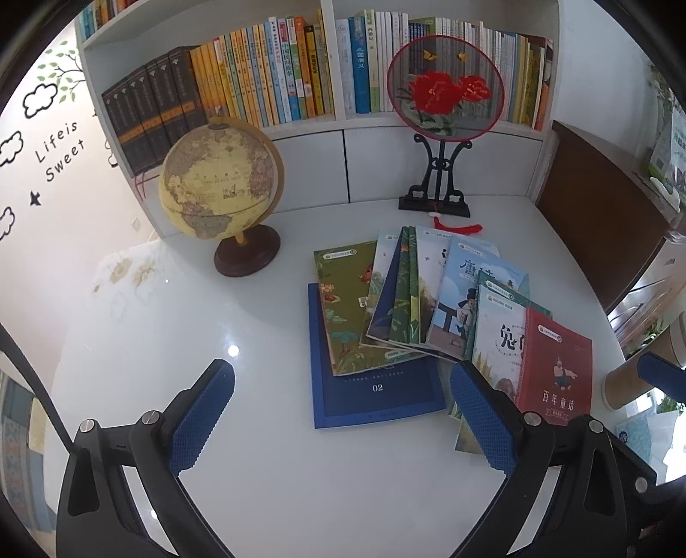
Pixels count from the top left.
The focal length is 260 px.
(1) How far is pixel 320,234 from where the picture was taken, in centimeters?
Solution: 50.6 centimeters
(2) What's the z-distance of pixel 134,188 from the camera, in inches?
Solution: 17.4 inches
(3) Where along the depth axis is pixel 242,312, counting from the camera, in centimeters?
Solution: 40.8 centimeters
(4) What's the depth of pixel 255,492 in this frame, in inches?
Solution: 9.4 inches
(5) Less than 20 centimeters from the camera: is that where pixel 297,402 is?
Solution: No
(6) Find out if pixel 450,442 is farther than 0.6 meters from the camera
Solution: No
